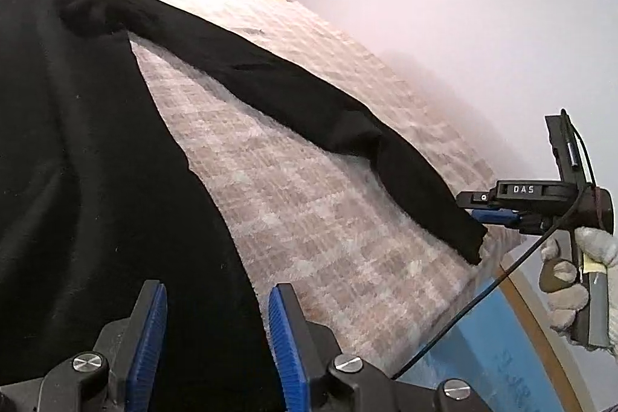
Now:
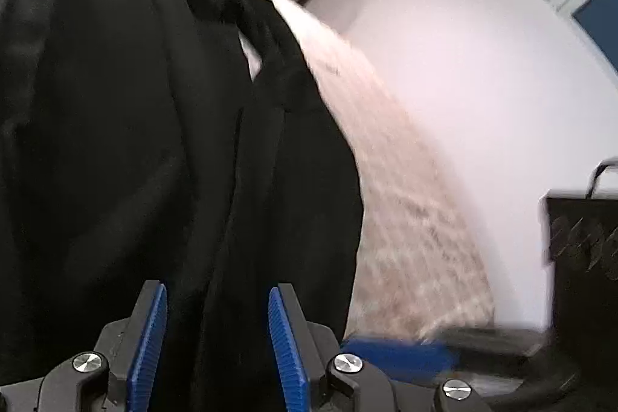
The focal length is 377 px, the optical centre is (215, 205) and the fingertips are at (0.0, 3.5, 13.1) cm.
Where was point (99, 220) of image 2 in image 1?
out of view
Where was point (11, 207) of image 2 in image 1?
out of view
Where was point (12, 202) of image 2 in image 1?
out of view
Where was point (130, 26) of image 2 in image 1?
[8, 74]
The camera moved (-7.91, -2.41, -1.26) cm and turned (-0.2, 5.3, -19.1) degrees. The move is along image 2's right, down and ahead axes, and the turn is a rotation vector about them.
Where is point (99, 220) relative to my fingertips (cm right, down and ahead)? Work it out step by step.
Match in image 1: out of view, so can't triangulate
Depth by eye ≈ 16.6 cm
Right of the camera ≈ -5.3 cm
Down from the camera ≈ 0.7 cm
From the fingertips = (right, down, depth) − fingertips = (-5.3, 0.7, 16.6) − (0.0, 3.5, 13.1) = (-5.3, -2.8, 3.5) cm
Would the fingertips close on that exact spot? no
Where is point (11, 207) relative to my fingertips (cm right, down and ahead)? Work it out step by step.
Match in image 1: out of view, so can't triangulate
Depth by eye ≈ 13.2 cm
Right of the camera ≈ -8.0 cm
Down from the camera ≈ 0.1 cm
From the fingertips = (right, down, depth) − fingertips = (-8.0, 0.1, 13.2) − (0.0, 3.5, 13.1) = (-8.0, -3.4, 0.1) cm
Would the fingertips close on that exact spot? no
